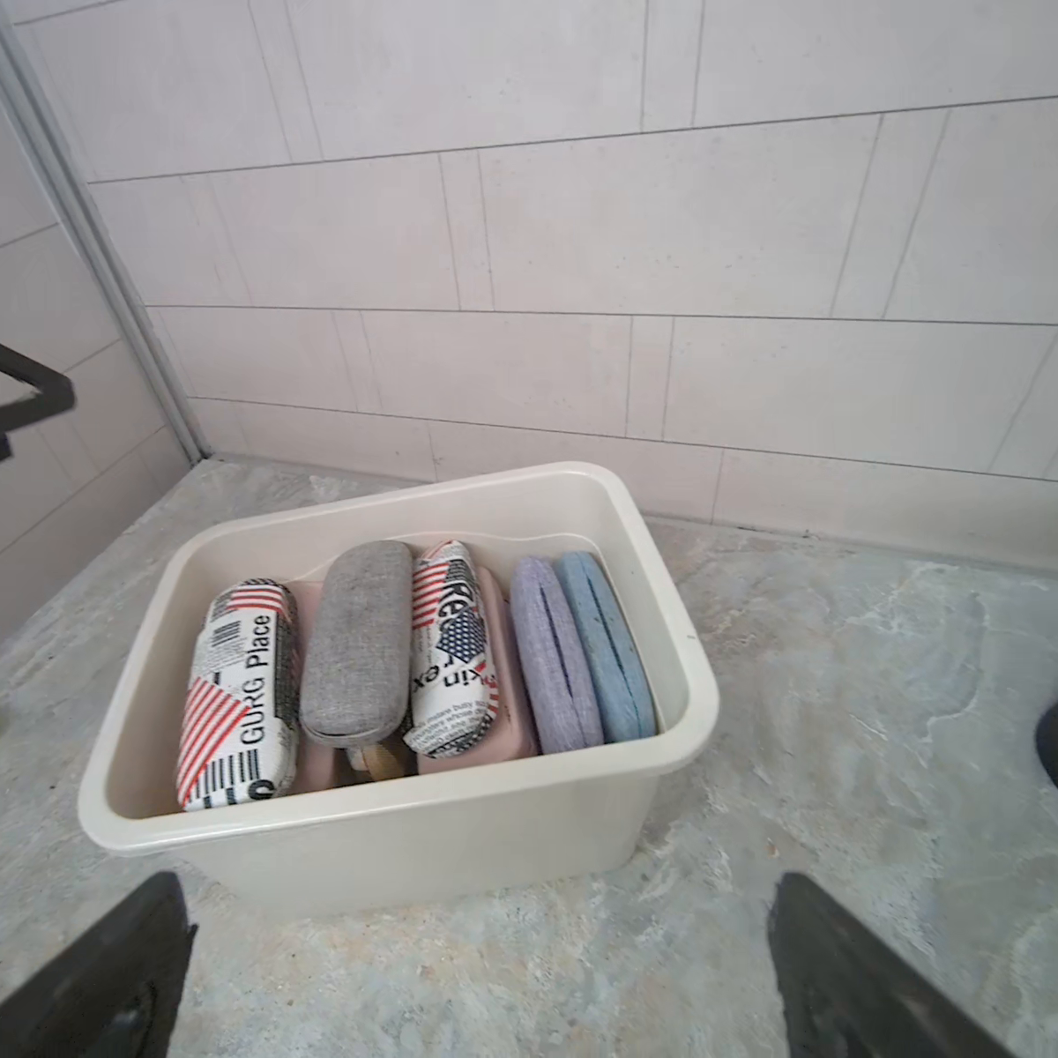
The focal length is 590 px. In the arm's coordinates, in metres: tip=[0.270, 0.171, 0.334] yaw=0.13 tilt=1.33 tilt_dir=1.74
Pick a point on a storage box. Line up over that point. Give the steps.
Storage box: at (428, 852)
Where the gripper would land: below the image
Error right in the image ≈ -0.060 m
Error up in the image ≈ 0.117 m
Image right, in the arm's axes = (cos(yaw), sin(yaw)) = (cos(0.13), sin(0.13)) = (0.992, 0.130)
Image up, in the arm's axes = (-sin(yaw), cos(yaw)) = (-0.130, 0.992)
Move = error right · image right + error up · image up = -0.060 · (0.992, 0.130) + 0.117 · (-0.130, 0.992) = (-0.075, 0.108) m
New position = tip + move = (0.270, 0.171) + (-0.075, 0.108) = (0.195, 0.279) m
Distance to move = √((-0.075)² + 0.108²) = 0.131 m
Already lined up (within 0.02 m)? 0.131 ≥ 0.02, so no
